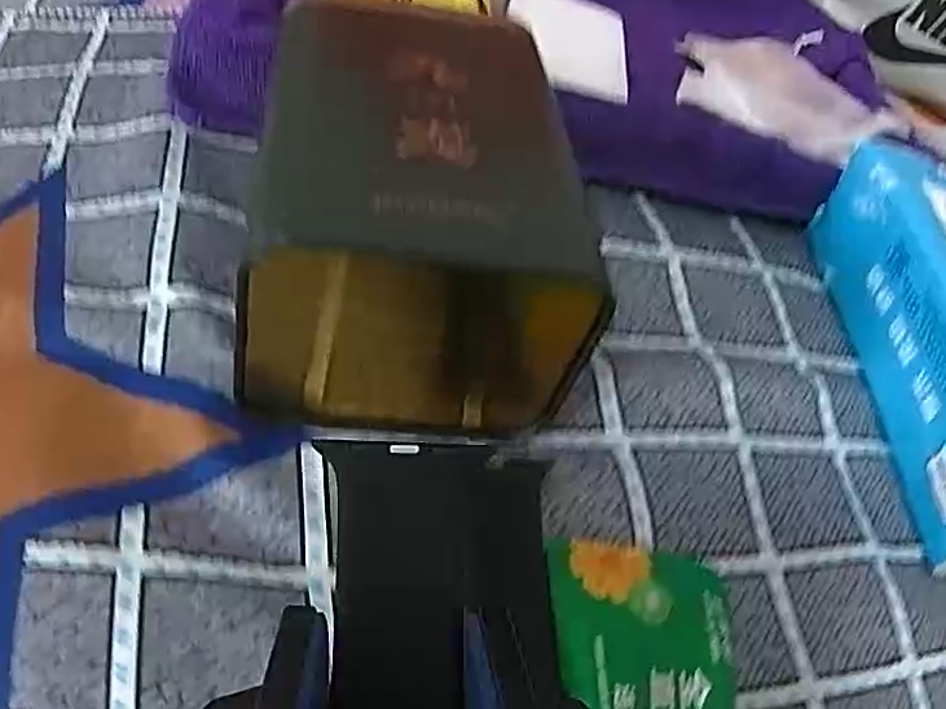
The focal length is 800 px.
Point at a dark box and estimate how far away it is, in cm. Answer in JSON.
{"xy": [422, 281], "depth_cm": 15.8}
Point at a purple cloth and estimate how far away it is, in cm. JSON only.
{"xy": [660, 146], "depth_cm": 26.4}
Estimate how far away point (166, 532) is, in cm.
17.5
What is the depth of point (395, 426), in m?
0.204
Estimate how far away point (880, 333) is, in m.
0.248
